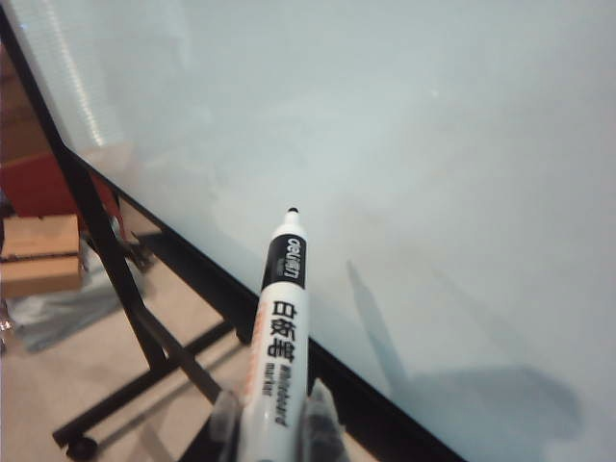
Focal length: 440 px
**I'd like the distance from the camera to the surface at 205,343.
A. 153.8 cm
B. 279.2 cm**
A.

